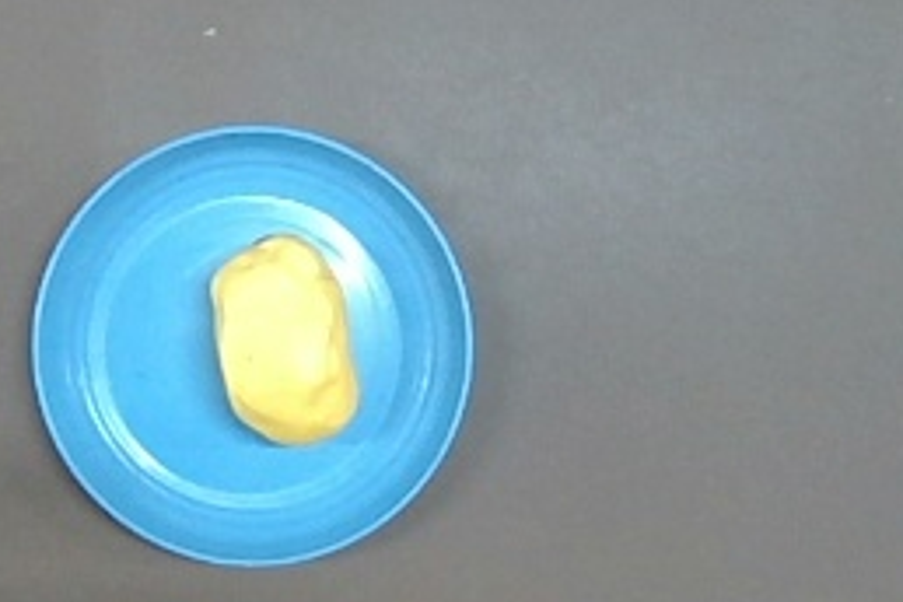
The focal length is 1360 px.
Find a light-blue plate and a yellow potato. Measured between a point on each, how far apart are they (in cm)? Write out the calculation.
Light-blue plate: pixel (145, 425), depth: about 62.4 cm
Yellow potato: pixel (274, 295), depth: about 58.1 cm
Offset in the image plane: about 8.2 cm
Depth offset = 62.4 - 58.1 = 4.3 cm
Total distance = sqrt(offset in the image plane^2 + depth offset^2) = sqrt(8.2^2 + 4.3^2) = 9.3 cm
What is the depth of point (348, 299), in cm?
61.8
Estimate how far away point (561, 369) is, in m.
0.63
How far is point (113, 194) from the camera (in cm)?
60.6
